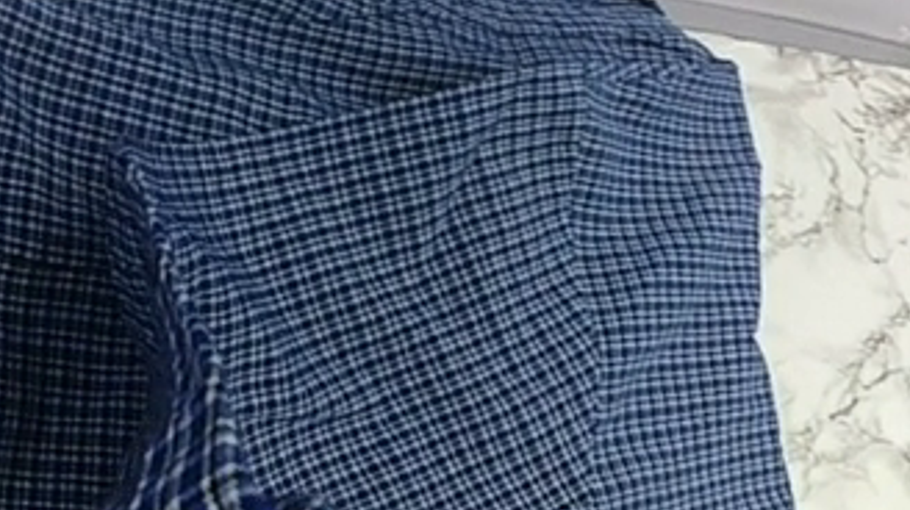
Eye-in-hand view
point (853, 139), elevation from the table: 0.0in.
